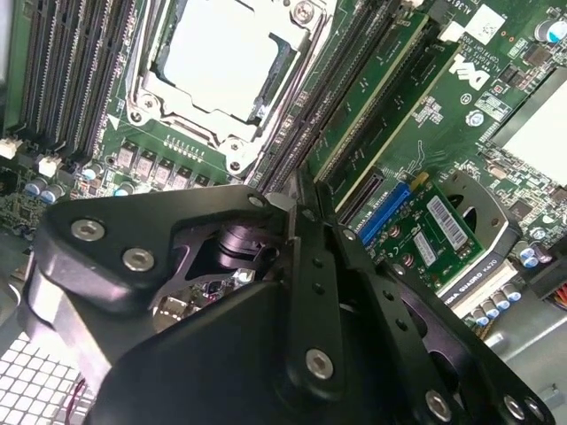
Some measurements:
* **shallower of the spot at pixel (191, 327) and the spot at pixel (520, 273):** spot at pixel (191, 327)
* **shallower of the spot at pixel (244, 351) and the spot at pixel (337, 250):** spot at pixel (244, 351)
* **shallower of the spot at pixel (185, 192) and the spot at pixel (193, 135):** spot at pixel (185, 192)
* **sensor-to-spot at pixel (328, 93) distance (centimeters):** 16.8
